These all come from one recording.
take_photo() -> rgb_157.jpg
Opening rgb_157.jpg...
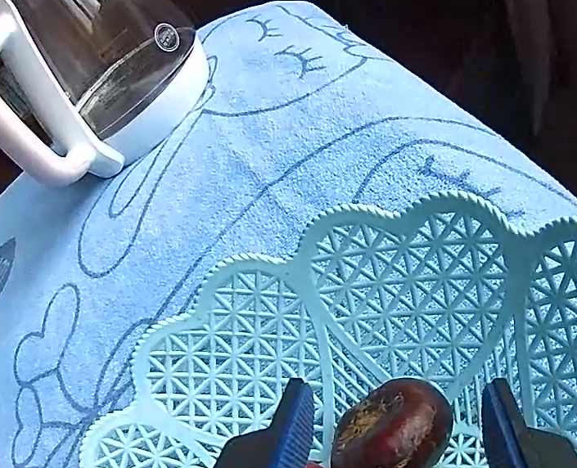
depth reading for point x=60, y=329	11.9 inches.
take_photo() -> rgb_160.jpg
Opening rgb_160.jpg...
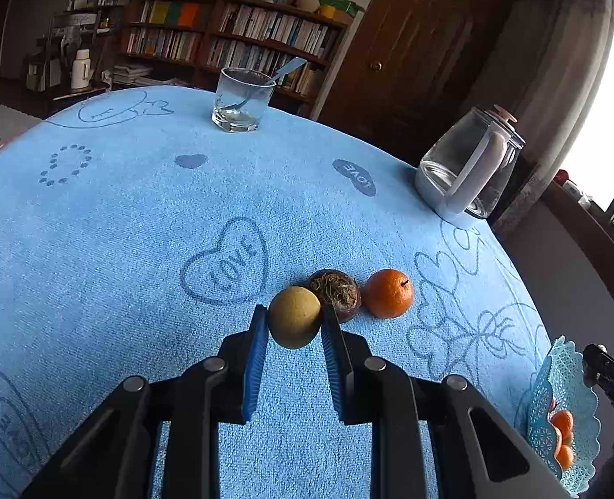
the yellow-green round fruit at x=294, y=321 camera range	4.4 inches.
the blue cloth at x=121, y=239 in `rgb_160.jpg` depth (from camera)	6.1 inches.
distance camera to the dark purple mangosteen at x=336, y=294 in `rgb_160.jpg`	7.0 inches.
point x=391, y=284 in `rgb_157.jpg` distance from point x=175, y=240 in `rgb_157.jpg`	6.4 inches.
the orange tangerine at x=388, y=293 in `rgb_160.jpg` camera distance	7.5 inches.
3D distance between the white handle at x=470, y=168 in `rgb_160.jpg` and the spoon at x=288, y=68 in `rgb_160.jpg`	10.4 inches.
